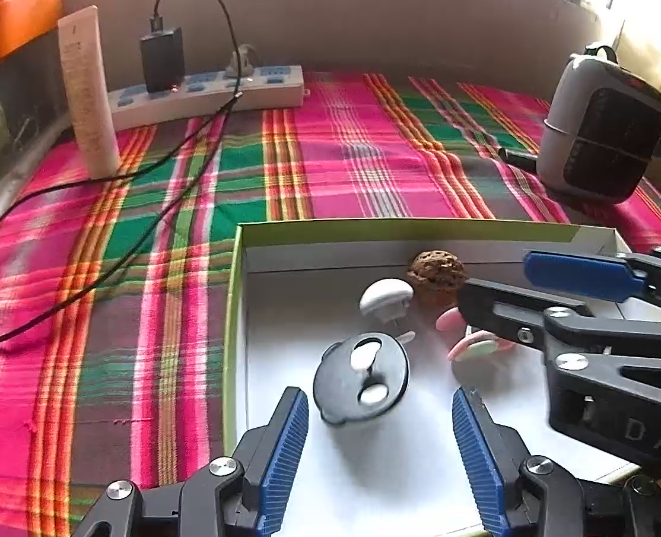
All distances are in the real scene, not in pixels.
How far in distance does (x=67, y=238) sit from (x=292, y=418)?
22.8 cm

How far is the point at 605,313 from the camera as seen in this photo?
18.8cm

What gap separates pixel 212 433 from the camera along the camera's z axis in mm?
140

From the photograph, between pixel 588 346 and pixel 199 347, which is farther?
pixel 199 347

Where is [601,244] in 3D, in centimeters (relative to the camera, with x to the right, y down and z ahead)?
(18.6, -2.2, 20.3)

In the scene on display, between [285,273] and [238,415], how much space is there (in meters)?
0.087

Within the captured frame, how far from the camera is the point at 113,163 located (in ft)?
0.871

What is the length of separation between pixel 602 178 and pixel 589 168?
19 mm

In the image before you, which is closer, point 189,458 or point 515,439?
point 515,439

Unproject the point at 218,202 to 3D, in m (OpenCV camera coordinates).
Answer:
(-0.077, -0.046, 0.240)

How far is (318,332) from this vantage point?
174mm

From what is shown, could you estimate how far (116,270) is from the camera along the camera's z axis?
0.640ft

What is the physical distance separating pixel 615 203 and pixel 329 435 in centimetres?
33.4

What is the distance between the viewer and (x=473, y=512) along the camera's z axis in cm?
11.6

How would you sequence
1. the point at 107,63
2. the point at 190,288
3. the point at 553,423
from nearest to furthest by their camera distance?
the point at 553,423, the point at 190,288, the point at 107,63

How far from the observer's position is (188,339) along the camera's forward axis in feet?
0.560

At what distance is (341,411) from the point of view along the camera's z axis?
13.1 cm

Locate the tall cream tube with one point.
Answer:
[88,94]
